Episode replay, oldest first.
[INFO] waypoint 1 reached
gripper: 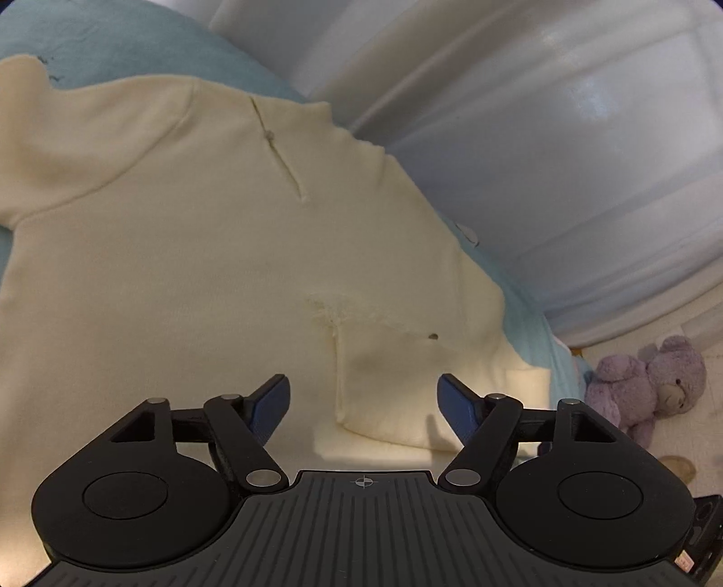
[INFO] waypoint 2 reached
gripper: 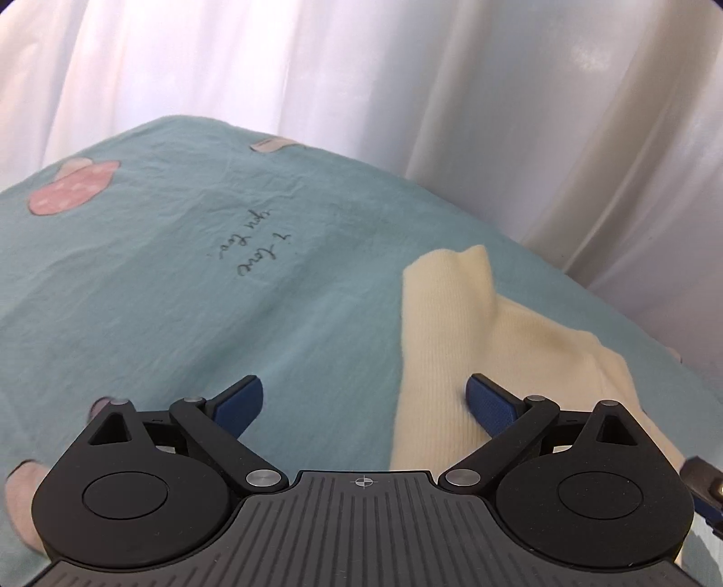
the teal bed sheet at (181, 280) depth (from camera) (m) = 0.210
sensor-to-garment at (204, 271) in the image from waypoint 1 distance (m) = 0.160
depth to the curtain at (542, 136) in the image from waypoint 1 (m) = 0.372
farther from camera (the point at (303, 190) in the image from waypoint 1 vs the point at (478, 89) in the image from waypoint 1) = point at (478, 89) in the image from waypoint 1
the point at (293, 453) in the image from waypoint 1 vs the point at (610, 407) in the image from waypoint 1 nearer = point at (293, 453) in the image from waypoint 1
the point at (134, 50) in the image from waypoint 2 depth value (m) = 0.318
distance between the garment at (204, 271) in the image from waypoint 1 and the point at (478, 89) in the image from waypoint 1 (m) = 0.368
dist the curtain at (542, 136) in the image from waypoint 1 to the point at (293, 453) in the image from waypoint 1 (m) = 0.458
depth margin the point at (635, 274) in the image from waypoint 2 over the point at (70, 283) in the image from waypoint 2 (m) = 0.194
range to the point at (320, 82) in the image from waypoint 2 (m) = 0.377
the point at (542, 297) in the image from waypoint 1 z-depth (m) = 0.655
